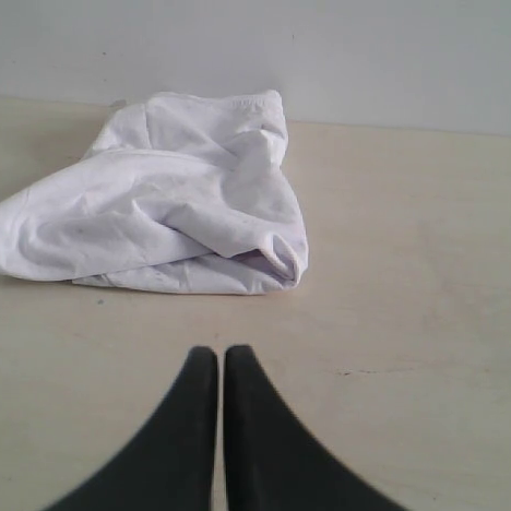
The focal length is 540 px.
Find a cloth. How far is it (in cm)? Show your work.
Location: (179, 202)
Opposite edges: (11, 197), (291, 191)
Apparent span = √((291 - 11)² + (197 - 191)²) = 280 px
Physical span ≈ 22.6 cm
Depth = focal length · physical span / apparent span = 540 · 22.6 / 280 = 43.6 cm
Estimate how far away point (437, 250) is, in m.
0.451
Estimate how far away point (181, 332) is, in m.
0.371
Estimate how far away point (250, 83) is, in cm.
64.5
